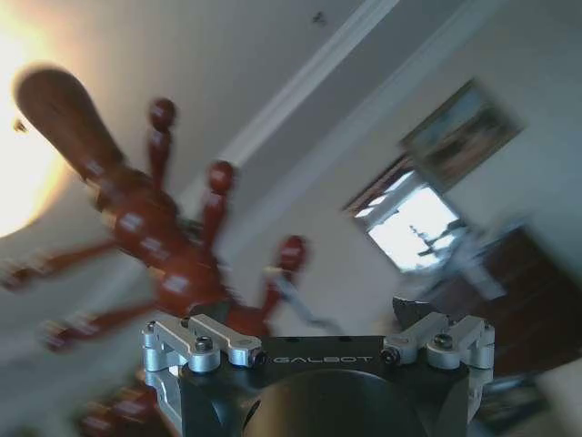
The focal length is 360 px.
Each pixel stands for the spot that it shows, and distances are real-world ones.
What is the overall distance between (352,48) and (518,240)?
1.81m

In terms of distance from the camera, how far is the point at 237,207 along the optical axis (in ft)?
11.01

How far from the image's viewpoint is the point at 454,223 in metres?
3.12

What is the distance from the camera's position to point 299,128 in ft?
9.72

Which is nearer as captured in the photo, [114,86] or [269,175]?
[114,86]

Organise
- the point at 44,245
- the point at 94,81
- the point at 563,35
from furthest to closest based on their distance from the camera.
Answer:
the point at 563,35
the point at 44,245
the point at 94,81

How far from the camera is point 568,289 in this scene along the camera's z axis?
245.7 cm

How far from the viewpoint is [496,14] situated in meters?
3.05

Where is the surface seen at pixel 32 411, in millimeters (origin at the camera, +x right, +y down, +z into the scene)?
(-2301, 1668, 3138)

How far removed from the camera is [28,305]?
8.242ft

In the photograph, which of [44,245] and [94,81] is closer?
[94,81]

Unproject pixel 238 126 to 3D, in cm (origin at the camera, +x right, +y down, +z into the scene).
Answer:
(-38.5, -69.1, 255.1)

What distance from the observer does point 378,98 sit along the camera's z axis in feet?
11.10

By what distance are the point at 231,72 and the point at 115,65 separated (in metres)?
0.68

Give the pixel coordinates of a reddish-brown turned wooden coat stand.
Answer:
(173, 246)

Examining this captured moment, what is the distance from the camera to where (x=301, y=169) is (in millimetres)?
3604

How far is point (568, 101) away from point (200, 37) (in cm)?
291.3

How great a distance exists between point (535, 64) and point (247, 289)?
10.928 feet
